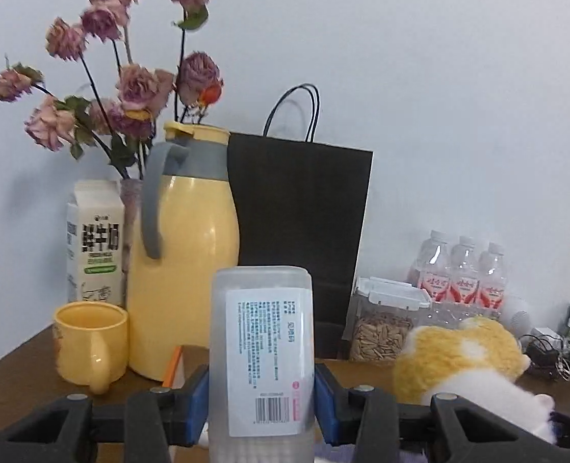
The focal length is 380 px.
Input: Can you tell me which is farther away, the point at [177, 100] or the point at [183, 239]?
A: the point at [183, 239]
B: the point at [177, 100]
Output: B
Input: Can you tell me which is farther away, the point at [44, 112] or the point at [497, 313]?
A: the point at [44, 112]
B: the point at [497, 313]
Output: B
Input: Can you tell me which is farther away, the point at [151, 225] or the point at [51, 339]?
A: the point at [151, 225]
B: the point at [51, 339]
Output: B
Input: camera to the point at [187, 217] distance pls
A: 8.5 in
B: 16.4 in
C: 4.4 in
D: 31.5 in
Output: B
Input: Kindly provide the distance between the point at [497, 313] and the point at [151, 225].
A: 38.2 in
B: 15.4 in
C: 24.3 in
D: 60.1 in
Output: C
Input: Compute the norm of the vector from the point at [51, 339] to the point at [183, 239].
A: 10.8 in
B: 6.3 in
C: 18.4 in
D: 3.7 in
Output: A
